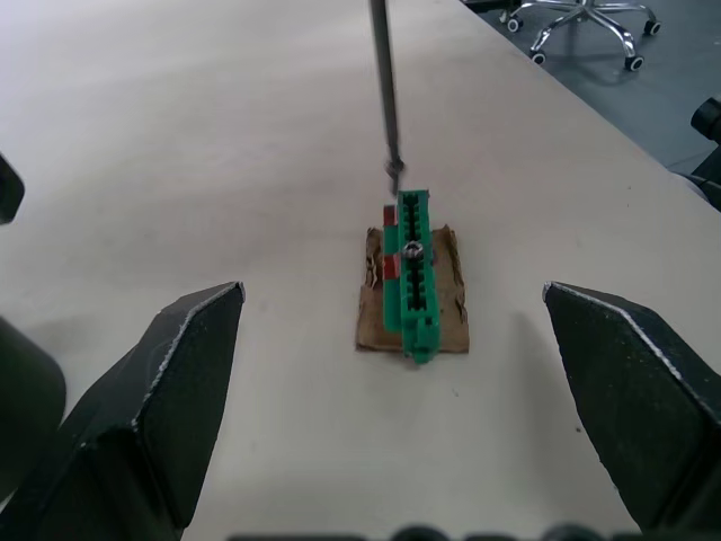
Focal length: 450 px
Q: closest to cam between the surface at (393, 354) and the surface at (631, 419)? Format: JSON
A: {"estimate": "surface at (631, 419)"}
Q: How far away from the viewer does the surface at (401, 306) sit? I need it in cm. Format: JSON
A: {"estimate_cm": 10.4}
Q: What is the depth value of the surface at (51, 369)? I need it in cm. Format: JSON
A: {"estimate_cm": 11.0}
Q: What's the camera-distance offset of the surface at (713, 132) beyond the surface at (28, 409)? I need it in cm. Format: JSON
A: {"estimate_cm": 33.1}
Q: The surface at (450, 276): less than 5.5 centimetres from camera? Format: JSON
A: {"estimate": false}
